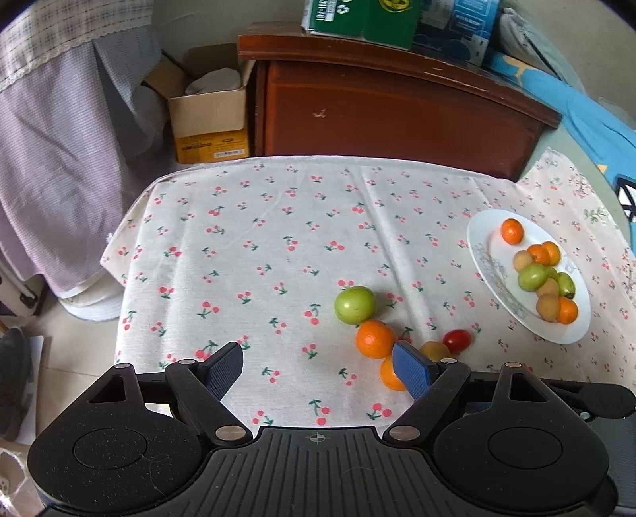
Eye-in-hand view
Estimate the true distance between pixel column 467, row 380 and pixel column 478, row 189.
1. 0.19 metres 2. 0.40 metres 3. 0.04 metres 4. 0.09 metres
2. 0.40 metres
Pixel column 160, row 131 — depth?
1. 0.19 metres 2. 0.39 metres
2. 0.39 metres
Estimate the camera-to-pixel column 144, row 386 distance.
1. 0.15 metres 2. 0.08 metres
2. 0.08 metres
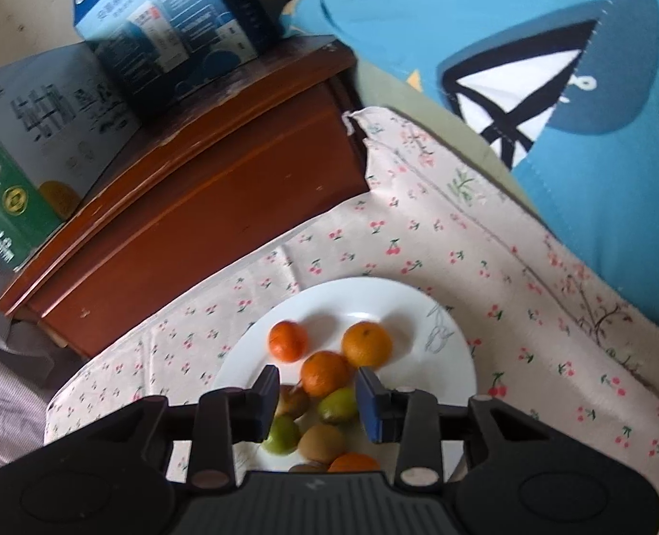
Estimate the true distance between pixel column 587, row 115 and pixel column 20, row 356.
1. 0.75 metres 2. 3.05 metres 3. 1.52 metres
1. 0.75 metres
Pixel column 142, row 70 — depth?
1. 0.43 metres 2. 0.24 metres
1. 0.43 metres
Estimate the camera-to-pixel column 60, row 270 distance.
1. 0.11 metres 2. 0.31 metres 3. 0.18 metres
2. 0.31 metres
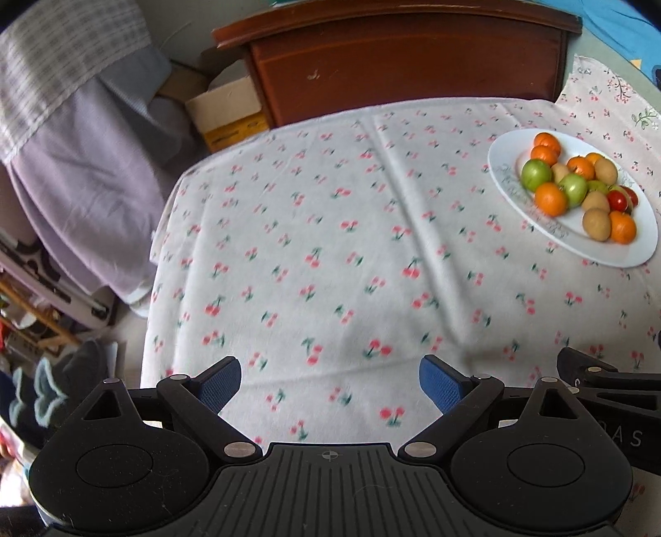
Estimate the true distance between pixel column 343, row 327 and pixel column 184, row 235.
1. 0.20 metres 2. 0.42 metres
1. 0.20 metres
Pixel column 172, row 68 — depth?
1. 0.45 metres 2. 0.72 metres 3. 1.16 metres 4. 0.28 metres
1. 0.45 metres
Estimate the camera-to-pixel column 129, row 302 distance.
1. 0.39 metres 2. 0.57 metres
2. 0.57 metres
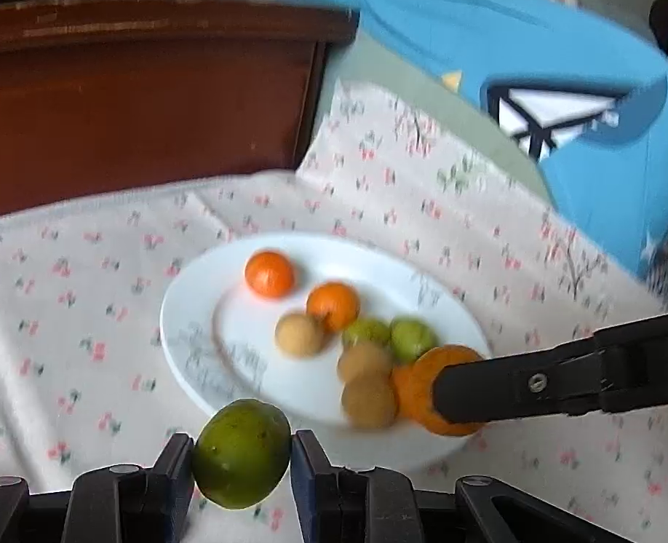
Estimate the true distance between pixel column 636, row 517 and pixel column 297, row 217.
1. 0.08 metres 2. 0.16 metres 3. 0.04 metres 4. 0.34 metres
4. 0.34 metres
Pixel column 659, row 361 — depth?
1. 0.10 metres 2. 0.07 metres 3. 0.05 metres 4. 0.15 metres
1. 0.10 metres
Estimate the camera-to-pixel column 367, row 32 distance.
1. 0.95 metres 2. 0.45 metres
2. 0.45 metres
